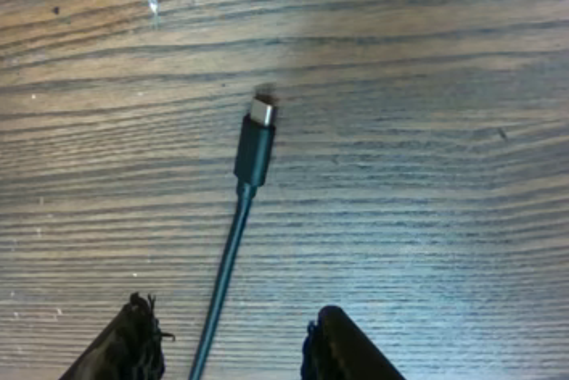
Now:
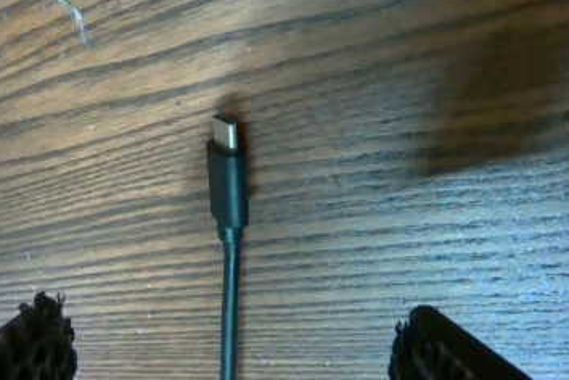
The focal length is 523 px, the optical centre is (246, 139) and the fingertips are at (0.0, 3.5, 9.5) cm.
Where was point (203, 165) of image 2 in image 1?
[232, 135]
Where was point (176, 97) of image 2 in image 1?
[222, 79]
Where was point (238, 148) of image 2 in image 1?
[270, 124]
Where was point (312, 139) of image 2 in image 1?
[323, 125]
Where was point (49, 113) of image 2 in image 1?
[103, 77]
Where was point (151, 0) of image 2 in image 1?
[221, 3]
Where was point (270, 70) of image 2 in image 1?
[304, 70]
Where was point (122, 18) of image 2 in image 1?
[194, 12]
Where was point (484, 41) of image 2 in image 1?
[457, 73]
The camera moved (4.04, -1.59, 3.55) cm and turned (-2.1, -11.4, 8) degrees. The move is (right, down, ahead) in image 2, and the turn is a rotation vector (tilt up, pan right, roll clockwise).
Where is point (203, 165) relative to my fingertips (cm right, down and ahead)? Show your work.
Same point in image 1: (232, 135)
Lens distortion: small
With the camera's turn undone = (232, 135) rotated by (2.1, 11.4, -8) degrees = (335, 110)
Parallax in x = 335 - 203 = 132 px
Pixels from centre = 335 - 246 = 89 px
Depth = (focal length · move right - pixels from centre · move ahead) / parallax = (523 · 4.04 - 89 · 3.55) / 132 = (2112.92 - 315.95) / 132 = 1796.97 / 132 = 13.6 cm
Right of the camera = (x - centre x) · depth / focal length = (203 - 246) · 13.6 / 523 = -1.1 cm
Down from the camera = (y - centre y) · depth / focal length = (165 - 139) · 13.6 / 523 = 0.7 cm
From the fingertips = (right, down, depth) - fingertips = (-1.1, 0.7, 13.6) - (0.0, 3.5, 9.5) = (-1.1, -2.8, 4.1) cm
Between the fingers? no
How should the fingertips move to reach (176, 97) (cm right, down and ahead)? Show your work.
Same point in image 1: (222, 79)
Lens distortion: small
With the camera's turn undone = (222, 79) rotated by (2.1, 11.4, -8) degrees = (317, 55)
Parallax in x = 317 - 176 = 141 px
Pixels from centre = 317 - 246 = 71 px
Depth = (focal length · move right - pixels from centre · move ahead) / parallax = (523 · 4.04 - 71 · 3.55) / 141 = (2112.92 - 252.05) / 141 = 1860.87 / 141 = 13.2 cm
Right of the camera = (x - centre x) · depth / focal length = (176 - 246) · 13.2 / 523 = -1.8 cm
Down from the camera = (y - centre y) · depth / focal length = (97 - 139) · 13.2 / 523 = -1.1 cm
From the fingertips = (right, down, depth) - fingertips = (-1.8, -1.1, 13.2) - (0.0, 3.5, 9.5) = (-1.8, -4.6, 3.7) cm
Between the fingers? no
